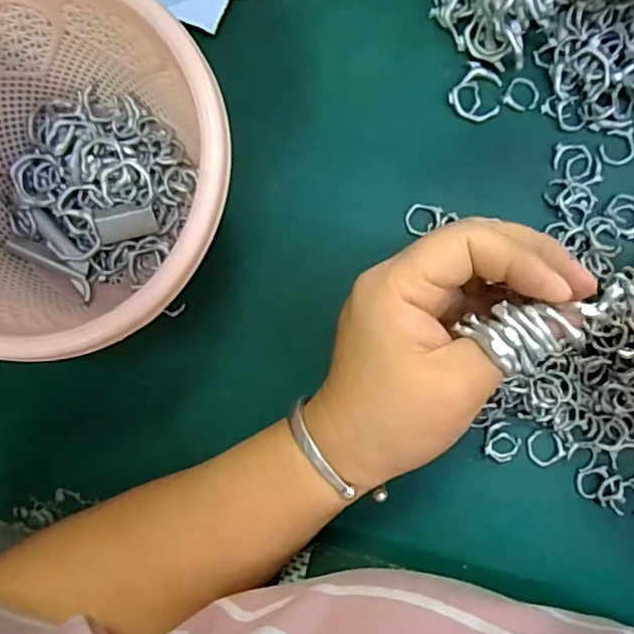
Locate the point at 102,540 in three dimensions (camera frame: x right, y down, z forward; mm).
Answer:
(-90, 94, 245)

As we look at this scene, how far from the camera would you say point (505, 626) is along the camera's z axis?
203 millimetres

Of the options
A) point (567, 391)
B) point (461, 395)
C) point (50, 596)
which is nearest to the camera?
point (461, 395)

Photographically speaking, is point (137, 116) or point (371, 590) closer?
point (371, 590)

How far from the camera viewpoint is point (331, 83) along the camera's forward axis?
30.9cm

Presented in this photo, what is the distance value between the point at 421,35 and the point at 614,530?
26.5 cm

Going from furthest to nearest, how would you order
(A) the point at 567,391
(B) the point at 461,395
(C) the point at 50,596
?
(A) the point at 567,391 → (C) the point at 50,596 → (B) the point at 461,395

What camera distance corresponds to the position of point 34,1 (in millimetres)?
244

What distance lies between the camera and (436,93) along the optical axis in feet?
0.99

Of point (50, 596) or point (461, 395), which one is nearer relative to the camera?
point (461, 395)

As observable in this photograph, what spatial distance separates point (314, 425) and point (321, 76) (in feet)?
0.61

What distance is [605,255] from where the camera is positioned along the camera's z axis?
0.29m

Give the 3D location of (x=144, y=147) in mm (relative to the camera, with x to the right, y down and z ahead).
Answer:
(-85, -84, 298)

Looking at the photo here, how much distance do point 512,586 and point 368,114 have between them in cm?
25.1

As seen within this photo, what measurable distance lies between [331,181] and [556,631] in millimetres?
224

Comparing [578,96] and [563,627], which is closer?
[563,627]

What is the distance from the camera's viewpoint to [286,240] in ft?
1.00

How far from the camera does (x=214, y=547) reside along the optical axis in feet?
0.77

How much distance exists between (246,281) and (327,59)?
12.2 centimetres

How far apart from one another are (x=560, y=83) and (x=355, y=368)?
0.19 m

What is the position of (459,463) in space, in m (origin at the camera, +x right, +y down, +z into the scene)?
(0.072, 0.074, 0.290)

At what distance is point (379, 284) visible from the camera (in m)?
0.21

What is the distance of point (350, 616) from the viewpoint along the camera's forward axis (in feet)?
0.66
